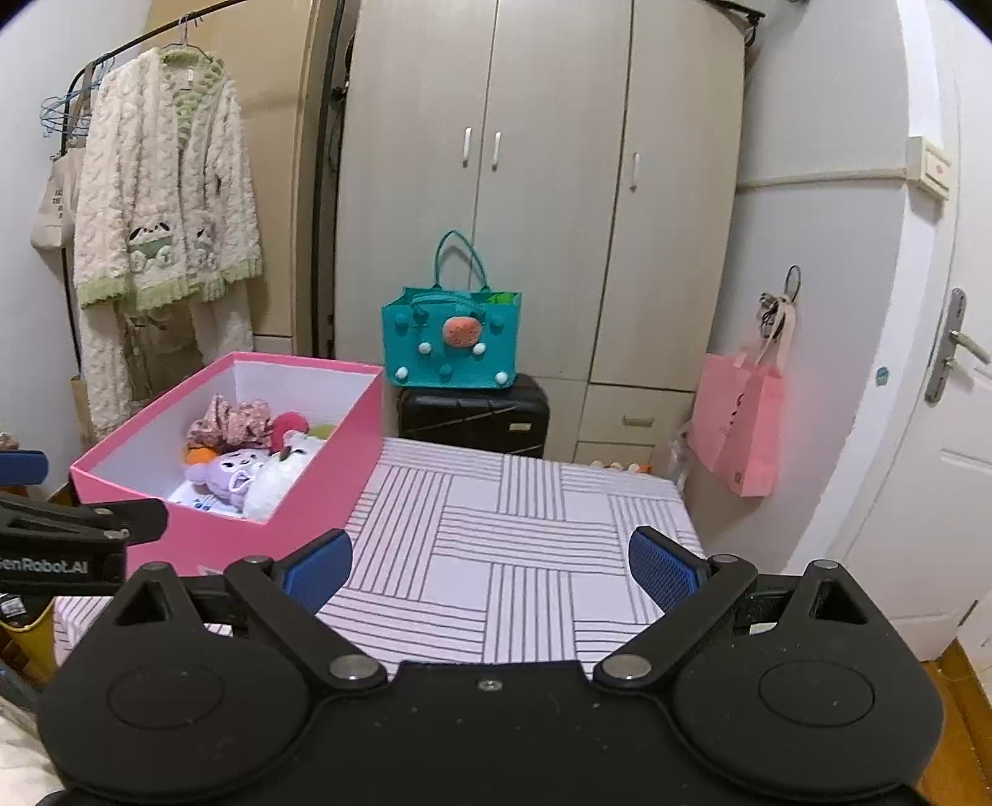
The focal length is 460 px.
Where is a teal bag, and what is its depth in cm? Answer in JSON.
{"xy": [421, 323], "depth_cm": 99.5}
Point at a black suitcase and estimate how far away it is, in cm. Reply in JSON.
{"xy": [475, 416], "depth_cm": 106.1}
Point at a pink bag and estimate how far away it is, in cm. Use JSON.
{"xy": [738, 428], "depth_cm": 92.1}
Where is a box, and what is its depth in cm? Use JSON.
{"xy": [310, 490], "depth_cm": 32.2}
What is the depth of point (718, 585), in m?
0.078
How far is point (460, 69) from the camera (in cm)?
88.8
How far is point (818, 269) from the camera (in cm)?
73.2
